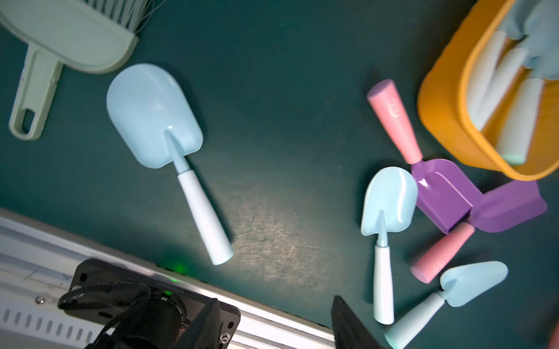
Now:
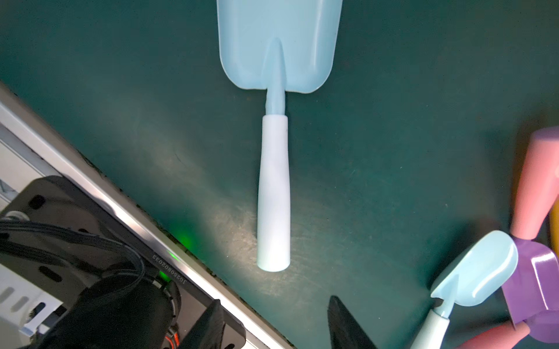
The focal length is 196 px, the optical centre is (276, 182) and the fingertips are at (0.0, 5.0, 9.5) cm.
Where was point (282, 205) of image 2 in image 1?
[208, 221]
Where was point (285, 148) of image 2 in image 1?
[197, 188]
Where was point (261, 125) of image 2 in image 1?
[179, 182]
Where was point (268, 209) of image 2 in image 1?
[202, 228]
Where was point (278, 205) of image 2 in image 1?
[206, 222]
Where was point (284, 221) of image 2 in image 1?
[213, 230]
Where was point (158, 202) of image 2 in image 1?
[149, 251]
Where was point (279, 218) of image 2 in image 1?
[210, 229]
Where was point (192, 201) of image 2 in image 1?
[168, 242]
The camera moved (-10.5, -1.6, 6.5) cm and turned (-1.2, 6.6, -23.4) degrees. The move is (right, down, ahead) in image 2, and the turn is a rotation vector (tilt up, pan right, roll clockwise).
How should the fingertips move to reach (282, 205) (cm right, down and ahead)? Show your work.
Same point in image 1: (208, 221)
Lens distortion: small
With the camera's turn undone = (208, 221) rotated by (1.2, -6.6, 23.4) degrees = (173, 182)
Disparity in x = 173 - 282 = -109 px
Pixels from centre = 173 - 276 = -103 px
Depth = (focal length × move right - pixels from centre × move ahead) / disparity = (196 × (-10.5) - (-103) × 6.5) / (-109) = (-2058 - (-669.5)) / (-109) = -1388.5 / (-109) = 12.7 cm
Right of the camera = (x - centre x) × depth / focal length = (282 - 276) × 12.7 / 196 = 0.4 cm
Down from the camera = (y - centre y) × depth / focal length = (205 - 182) × 12.7 / 196 = 1.5 cm
Offset = (right, down, depth) - fingertips = (0.4, 1.5, 12.7) - (0.0, 5.0, 9.5) = (0.4, -3.5, 3.2) cm
Would the fingertips close on that exact spot? no
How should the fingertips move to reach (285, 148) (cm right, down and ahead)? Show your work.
Same point in image 1: (197, 188)
Lens distortion: small
With the camera's turn undone = (197, 188) rotated by (1.2, -6.6, 23.4) degrees = (175, 146)
Disparity in x = 175 - 285 = -110 px
Pixels from centre = 175 - 276 = -101 px
Depth = (focal length × move right - pixels from centre × move ahead) / disparity = (196 × (-10.5) - (-101) × 6.5) / (-110) = (-2058 - (-656.5)) / (-110) = -1401.5 / (-110) = 12.7 cm
Right of the camera = (x - centre x) × depth / focal length = (285 - 276) × 12.7 / 196 = 0.6 cm
Down from the camera = (y - centre y) × depth / focal length = (148 - 182) × 12.7 / 196 = -2.2 cm
Offset = (right, down, depth) - fingertips = (0.6, -2.2, 12.7) - (0.0, 5.0, 9.5) = (0.6, -7.2, 3.2) cm
Would the fingertips close on that exact spot? no
